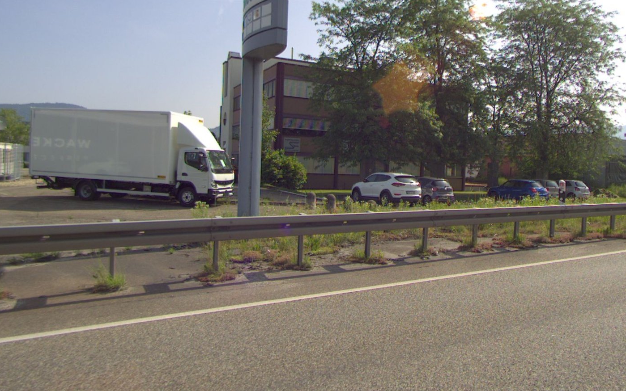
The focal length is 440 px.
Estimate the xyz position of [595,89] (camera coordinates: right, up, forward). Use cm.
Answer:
(2271, 818, 3396)

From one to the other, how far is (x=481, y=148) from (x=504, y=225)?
20.2 meters

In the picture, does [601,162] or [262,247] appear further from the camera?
[601,162]

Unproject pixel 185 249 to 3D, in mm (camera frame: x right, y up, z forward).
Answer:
(-2315, -931, 8191)

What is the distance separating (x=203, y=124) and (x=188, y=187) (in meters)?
2.80

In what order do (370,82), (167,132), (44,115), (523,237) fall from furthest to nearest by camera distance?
(370,82), (44,115), (167,132), (523,237)

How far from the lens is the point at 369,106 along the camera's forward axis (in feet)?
78.1

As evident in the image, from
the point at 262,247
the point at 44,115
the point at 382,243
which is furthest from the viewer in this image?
the point at 44,115

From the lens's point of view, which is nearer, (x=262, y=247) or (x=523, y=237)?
(x=262, y=247)

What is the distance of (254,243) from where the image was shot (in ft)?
25.8

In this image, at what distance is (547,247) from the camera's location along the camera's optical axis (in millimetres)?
8860

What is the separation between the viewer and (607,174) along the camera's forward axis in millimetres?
40963

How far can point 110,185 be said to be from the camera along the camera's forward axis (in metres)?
17.3

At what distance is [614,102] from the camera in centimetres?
3446

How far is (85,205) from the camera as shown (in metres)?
15.1

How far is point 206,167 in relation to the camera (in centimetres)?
1655

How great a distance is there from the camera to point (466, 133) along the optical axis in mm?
28281

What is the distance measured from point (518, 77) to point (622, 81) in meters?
7.70

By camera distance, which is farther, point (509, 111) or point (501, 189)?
point (509, 111)

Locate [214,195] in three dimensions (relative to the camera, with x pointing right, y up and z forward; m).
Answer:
(-4.11, 0.03, 18.67)

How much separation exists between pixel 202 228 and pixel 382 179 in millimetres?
16555

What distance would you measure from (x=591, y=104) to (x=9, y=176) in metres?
40.5

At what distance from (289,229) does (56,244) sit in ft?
9.54
